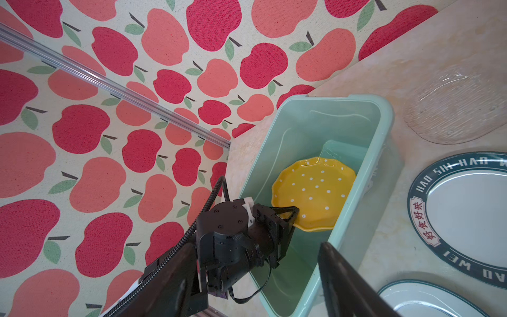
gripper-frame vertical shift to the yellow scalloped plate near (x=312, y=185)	18cm down
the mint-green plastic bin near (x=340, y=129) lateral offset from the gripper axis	20cm right
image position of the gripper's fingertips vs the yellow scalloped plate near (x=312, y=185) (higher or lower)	lower
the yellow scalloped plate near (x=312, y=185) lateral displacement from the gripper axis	14cm right
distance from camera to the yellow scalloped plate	43cm
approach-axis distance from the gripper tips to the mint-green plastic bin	33cm
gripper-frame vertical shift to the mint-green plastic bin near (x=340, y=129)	6cm down
